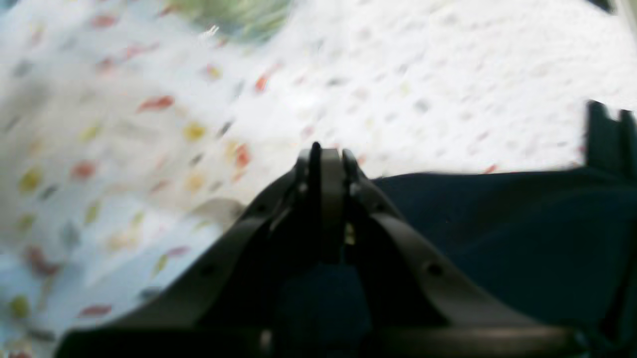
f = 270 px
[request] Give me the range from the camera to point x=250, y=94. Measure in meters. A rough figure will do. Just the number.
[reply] 0.20
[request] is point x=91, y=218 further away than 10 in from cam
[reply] No.
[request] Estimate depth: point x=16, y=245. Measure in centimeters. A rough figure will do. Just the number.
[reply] 14
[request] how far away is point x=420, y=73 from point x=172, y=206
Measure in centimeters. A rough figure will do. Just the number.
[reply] 24
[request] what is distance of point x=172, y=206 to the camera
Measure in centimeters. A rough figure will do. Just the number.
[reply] 17
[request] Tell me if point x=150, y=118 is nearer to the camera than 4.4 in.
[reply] No.
